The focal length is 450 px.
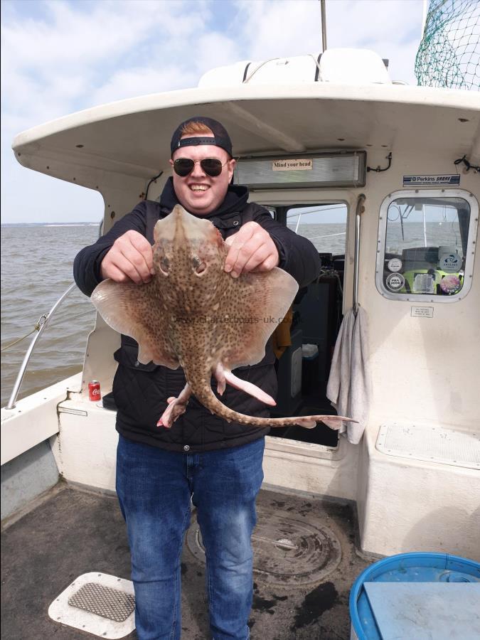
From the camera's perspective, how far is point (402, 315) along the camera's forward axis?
422cm

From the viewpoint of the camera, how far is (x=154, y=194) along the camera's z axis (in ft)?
16.4

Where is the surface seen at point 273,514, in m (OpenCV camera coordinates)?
(0.32, 1.88, 4.40)

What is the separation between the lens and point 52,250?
2541cm

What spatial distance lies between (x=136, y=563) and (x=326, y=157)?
340cm

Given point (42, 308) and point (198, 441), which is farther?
point (42, 308)

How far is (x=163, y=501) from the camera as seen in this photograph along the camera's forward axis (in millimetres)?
2416

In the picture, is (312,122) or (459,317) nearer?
(312,122)

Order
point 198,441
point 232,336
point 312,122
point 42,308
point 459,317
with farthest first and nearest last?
1. point 42,308
2. point 459,317
3. point 312,122
4. point 198,441
5. point 232,336

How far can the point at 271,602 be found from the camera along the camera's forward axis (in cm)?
341

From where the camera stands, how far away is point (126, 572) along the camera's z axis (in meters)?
3.71

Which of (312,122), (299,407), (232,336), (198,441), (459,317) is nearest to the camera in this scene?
(232,336)

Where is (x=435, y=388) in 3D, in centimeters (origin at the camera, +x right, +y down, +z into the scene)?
(180, 63, 418)

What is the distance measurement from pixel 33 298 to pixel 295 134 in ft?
38.7

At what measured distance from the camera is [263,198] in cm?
459

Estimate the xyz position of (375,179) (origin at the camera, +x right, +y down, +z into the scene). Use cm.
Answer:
(124, -129, 416)

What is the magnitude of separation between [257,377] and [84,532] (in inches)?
114

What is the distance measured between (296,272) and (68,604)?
3.08 metres

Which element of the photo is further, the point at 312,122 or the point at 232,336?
the point at 312,122

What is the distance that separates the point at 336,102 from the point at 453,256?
6.43 feet

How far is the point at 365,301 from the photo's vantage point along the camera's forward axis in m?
4.34

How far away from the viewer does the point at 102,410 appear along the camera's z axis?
181 inches

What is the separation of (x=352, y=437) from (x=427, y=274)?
164 centimetres
